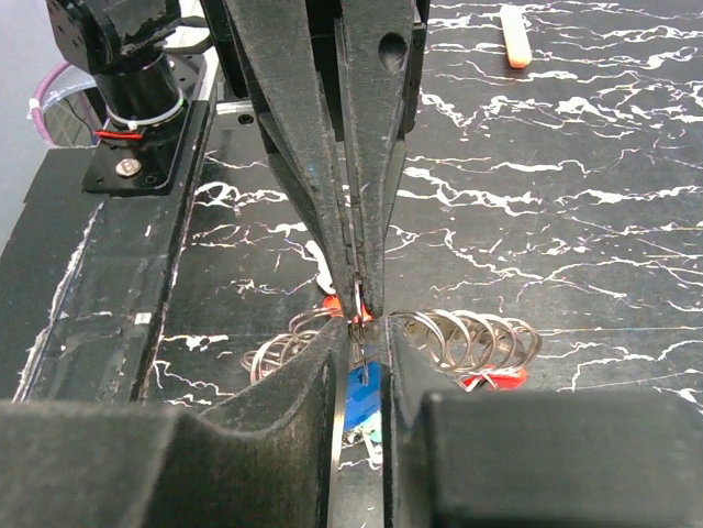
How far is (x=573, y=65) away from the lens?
0.50 m

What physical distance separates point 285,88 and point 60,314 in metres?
0.28

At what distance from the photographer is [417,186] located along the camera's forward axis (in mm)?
399

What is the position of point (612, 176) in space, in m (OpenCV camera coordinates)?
(0.230, -0.077, 0.403)

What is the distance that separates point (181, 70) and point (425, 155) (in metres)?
0.26

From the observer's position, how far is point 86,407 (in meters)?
0.04

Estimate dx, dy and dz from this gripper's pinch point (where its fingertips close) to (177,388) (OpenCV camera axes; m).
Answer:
(-0.110, 0.058, 0.152)

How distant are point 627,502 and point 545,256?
352 millimetres

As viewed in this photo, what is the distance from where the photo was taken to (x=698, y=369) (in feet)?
0.98

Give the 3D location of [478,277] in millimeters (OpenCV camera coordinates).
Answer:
(93, 10, 344)

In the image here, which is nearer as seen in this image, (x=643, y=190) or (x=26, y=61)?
(x=643, y=190)

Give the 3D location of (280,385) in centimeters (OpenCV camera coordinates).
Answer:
(-1.3, 2.2, 8.9)

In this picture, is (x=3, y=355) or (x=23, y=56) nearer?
(x=3, y=355)

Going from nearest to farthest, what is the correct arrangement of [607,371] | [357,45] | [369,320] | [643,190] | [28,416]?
1. [28,416]
2. [357,45]
3. [369,320]
4. [607,371]
5. [643,190]

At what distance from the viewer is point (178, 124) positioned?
440 millimetres

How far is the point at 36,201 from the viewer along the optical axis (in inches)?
15.61

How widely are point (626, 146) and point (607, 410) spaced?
0.47 meters

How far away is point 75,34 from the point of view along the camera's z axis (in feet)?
1.15

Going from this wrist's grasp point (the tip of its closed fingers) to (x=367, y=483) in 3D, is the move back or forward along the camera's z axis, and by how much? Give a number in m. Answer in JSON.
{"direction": "forward", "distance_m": 0.116}

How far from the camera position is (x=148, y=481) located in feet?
0.10

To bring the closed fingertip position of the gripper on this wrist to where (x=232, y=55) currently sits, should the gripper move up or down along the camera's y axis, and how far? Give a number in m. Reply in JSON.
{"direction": "up", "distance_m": 0.091}

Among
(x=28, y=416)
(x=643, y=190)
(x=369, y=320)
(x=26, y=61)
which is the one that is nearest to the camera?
(x=28, y=416)

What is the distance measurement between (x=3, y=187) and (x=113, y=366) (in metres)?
0.20

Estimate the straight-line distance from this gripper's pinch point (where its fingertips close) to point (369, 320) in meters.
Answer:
0.004

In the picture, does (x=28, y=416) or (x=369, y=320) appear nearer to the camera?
(x=28, y=416)

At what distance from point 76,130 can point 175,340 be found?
0.827 feet

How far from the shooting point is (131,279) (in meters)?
0.35
